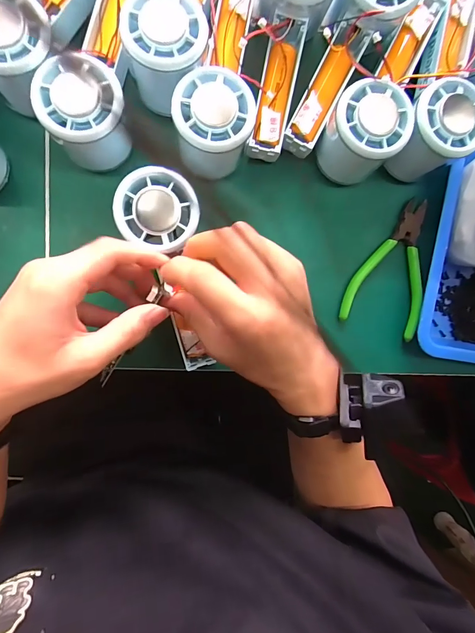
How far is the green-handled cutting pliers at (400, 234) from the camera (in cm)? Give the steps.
Edges: (425, 200), (339, 320)
Real span across the view ≈ 13.5 cm
Span in pixels = √((425 − 339)² + (320 − 200)²) = 148 px
Focal length ≈ 350 px
Distance from the camera = focal length × real span ÷ span in pixels = 350 × 13.5 ÷ 148 = 31.9 cm
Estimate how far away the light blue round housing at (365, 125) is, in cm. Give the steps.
Edges: (390, 81), (338, 184)
Real span across the view ≈ 9.3 cm
Span in pixels = √((390 − 338)² + (184 − 81)²) = 115 px
Distance from the camera = focal length × real span ÷ span in pixels = 350 × 9.3 ÷ 115 = 28.3 cm
